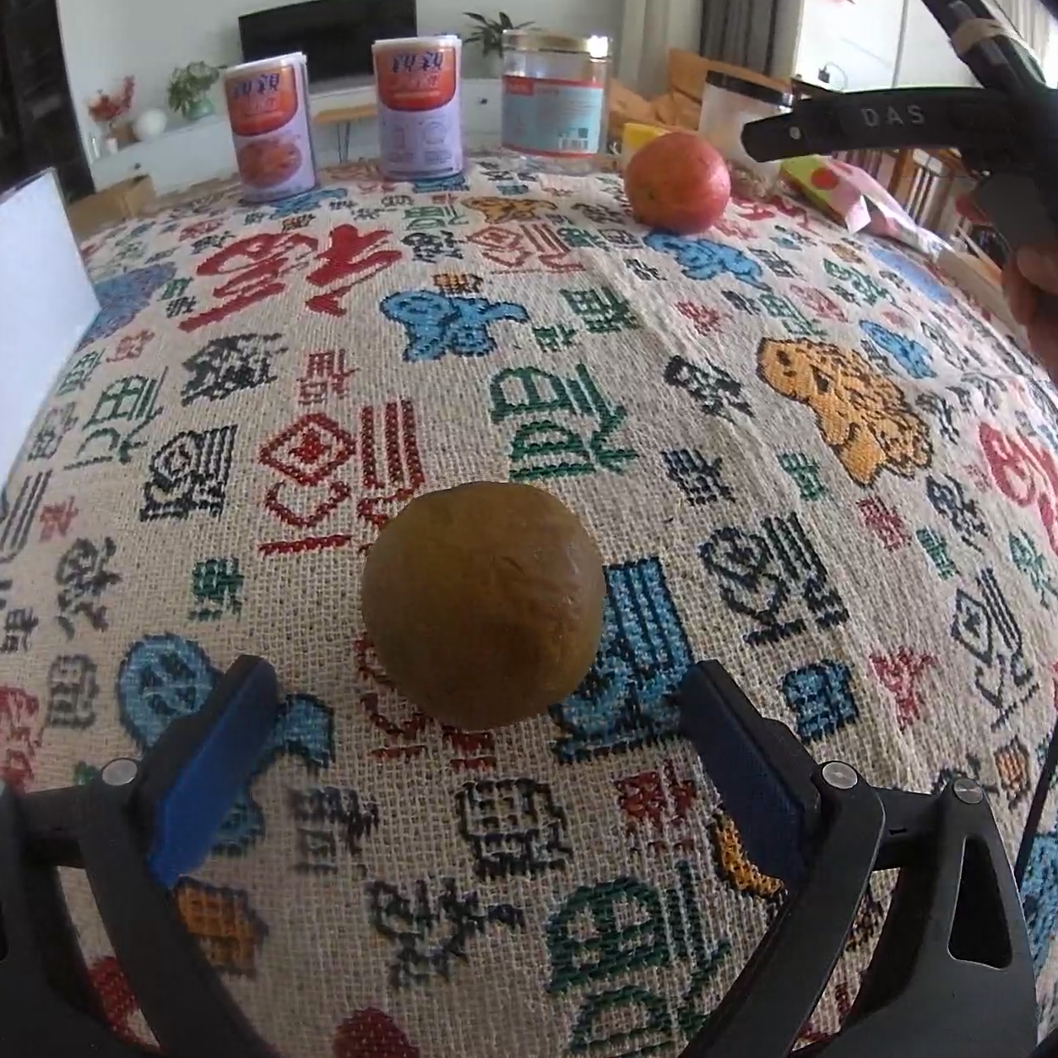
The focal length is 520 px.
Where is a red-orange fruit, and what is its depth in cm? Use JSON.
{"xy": [679, 183], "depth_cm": 23.7}
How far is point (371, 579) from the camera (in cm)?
9.2
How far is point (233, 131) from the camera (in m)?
0.278
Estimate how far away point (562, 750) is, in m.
0.104
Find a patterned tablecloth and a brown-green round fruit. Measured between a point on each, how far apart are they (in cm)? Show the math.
Patterned tablecloth: pixel (565, 366), depth ≈ 18.5 cm
Brown-green round fruit: pixel (482, 604), depth ≈ 8.2 cm
Difference in the image plane ≈ 7.7 cm
Depth difference = 18.5 - 8.2 = 10.3 cm
Total distance = sqrt(difference in the image plane^2 + depth difference^2) = sqrt(7.7^2 + 10.3^2) = 12.9 cm
